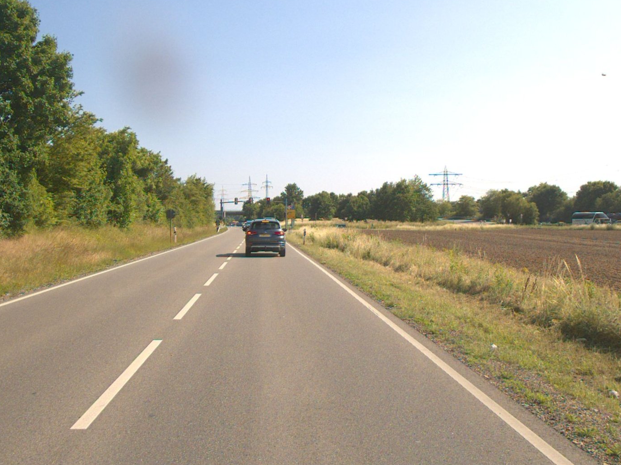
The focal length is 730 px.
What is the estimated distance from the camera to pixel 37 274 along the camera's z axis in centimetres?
1932

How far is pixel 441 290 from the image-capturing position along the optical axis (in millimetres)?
16929

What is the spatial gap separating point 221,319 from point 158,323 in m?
1.01

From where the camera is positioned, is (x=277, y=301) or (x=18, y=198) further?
(x=18, y=198)

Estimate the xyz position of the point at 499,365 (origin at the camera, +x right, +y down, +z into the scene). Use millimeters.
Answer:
(2087, 1406, 8133)

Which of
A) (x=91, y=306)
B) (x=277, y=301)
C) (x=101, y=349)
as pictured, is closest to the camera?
(x=101, y=349)

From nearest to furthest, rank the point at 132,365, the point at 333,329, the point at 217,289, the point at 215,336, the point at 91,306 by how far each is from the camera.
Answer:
the point at 132,365
the point at 215,336
the point at 333,329
the point at 91,306
the point at 217,289

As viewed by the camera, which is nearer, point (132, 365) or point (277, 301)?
point (132, 365)

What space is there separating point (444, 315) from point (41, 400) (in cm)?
775

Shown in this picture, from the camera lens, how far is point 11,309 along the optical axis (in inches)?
480

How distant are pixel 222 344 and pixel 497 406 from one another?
13.0 ft

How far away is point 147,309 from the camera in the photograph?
12.5 meters

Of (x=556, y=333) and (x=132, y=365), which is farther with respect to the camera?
(x=556, y=333)

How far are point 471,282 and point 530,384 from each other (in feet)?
32.6

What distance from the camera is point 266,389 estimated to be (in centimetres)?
668

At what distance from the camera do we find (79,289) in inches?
625

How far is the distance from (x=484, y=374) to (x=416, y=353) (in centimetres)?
123

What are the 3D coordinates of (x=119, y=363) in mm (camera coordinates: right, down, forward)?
(-2046, 1338, 7733)

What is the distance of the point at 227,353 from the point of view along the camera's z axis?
8469 millimetres

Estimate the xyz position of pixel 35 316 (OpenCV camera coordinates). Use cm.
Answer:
(-434, 127, 1134)

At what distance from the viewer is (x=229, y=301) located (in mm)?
13950

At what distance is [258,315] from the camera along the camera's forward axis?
1187 cm

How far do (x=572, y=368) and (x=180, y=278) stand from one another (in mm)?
12325
